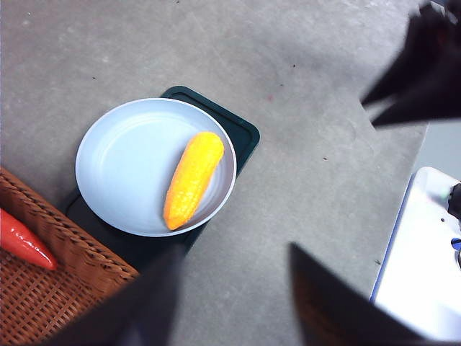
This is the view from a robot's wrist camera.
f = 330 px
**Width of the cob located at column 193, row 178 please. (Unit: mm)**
approx. 48 mm

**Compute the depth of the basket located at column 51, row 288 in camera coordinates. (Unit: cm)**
approx. 36.2 cm

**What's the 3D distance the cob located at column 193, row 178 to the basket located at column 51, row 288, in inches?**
approx. 7.9 in

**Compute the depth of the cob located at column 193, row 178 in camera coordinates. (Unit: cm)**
approx. 42.4 cm

